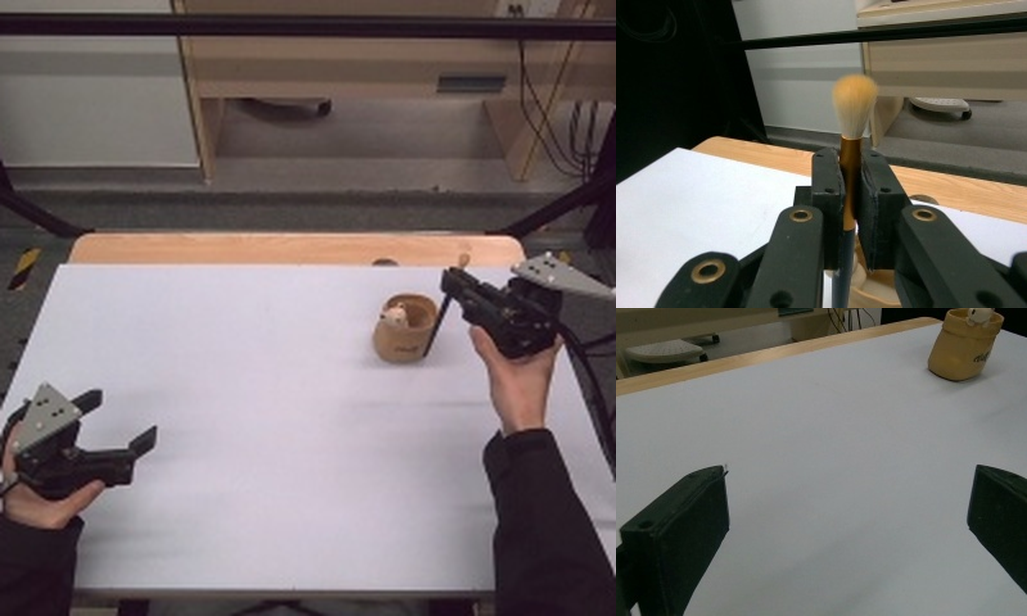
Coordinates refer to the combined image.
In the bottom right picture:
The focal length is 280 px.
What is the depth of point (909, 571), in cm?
18.9
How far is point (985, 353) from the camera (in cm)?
37.3
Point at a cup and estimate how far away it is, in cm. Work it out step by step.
Location: (963, 343)
Edge pixels: (940, 332), (990, 352)
Apparent size = √((990 - 940)² + (352 - 332)²) = 54 px
Physical size ≈ 7.2 cm
Depth = focal length × physical size / apparent size = 280 × 7.2 / 54 = 37.3 cm
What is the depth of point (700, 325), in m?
1.31
